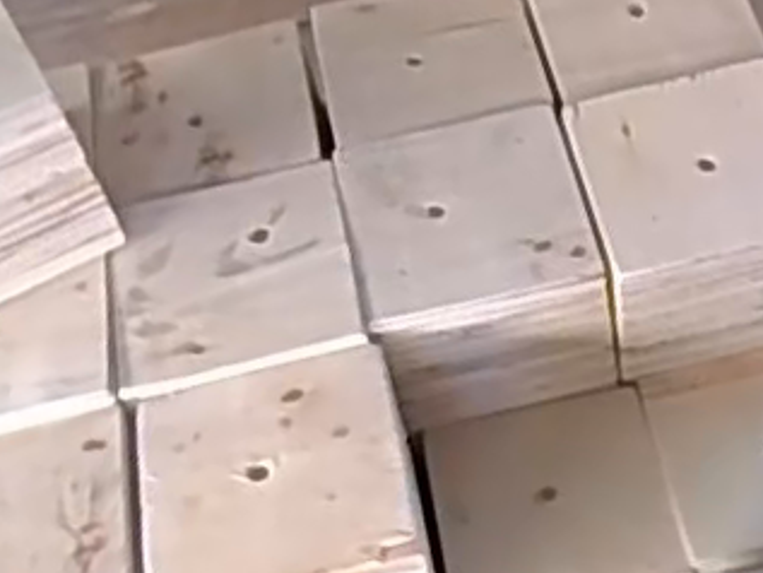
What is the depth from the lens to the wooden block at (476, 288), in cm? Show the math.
Opposite edges: (445, 124), (513, 409)
True size across the line of sight ≈ 11.8 cm
Size in pixels = √((513 − 445)² + (409 − 124)²) = 293 px
Focal length ≈ 1410 px
Depth = focal length × true size / size in pixels = 1410 × 11.8 / 293 = 56.8 cm
